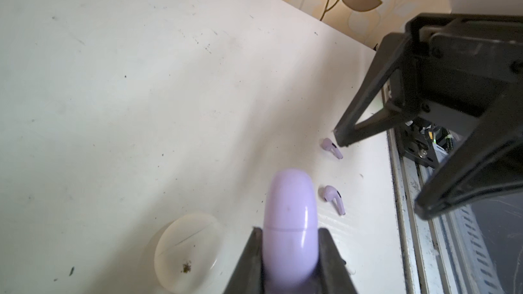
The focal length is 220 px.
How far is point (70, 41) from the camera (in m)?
0.246
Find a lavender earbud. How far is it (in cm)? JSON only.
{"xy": [331, 194], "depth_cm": 23.4}
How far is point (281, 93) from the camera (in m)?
0.328
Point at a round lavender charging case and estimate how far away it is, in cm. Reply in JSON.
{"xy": [290, 213], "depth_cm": 8.1}
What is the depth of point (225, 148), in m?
0.233
